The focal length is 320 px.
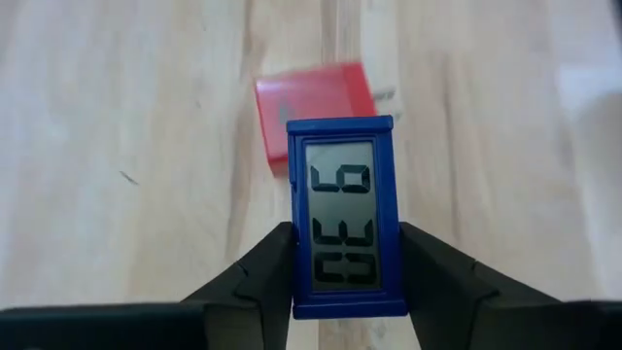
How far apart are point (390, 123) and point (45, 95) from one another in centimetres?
20.2

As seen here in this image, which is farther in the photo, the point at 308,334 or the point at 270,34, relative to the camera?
the point at 270,34

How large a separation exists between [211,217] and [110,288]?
0.200 ft

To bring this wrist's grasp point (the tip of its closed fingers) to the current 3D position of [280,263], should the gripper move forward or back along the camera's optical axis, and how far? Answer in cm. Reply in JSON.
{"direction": "back", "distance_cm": 3.4}

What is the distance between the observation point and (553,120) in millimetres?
185

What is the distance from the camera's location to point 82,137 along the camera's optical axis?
177 millimetres

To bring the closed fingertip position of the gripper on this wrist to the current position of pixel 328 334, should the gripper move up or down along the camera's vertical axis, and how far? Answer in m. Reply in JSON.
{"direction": "down", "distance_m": 0.059}

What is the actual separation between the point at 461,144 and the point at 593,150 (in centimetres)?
7.8

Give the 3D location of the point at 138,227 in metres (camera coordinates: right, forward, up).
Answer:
(-0.093, 0.166, -0.026)

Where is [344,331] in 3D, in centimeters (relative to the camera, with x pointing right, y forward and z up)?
(1.5, 15.6, -7.6)

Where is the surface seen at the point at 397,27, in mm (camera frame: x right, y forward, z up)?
(53, 198, 95)

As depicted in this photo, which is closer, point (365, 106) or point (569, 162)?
point (365, 106)

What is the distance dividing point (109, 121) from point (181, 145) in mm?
45

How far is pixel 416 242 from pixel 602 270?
151mm

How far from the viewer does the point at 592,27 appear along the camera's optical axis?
0.200m

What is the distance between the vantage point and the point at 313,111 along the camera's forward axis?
152 millimetres

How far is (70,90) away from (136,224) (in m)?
0.092

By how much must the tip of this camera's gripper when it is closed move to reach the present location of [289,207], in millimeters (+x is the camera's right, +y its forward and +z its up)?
(-23, 61, 3)

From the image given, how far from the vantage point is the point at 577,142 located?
0.598ft

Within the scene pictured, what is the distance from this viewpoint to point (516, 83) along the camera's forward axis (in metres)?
0.190

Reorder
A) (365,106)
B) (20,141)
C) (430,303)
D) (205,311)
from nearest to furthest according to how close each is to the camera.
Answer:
1. (205,311)
2. (430,303)
3. (365,106)
4. (20,141)

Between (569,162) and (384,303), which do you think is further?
(569,162)

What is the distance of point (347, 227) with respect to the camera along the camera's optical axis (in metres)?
0.096

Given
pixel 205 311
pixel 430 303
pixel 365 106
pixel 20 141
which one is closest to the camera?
pixel 205 311

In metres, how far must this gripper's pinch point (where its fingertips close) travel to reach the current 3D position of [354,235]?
0.014

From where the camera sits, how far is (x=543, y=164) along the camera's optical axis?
17.9 cm

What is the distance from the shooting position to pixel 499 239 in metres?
0.168
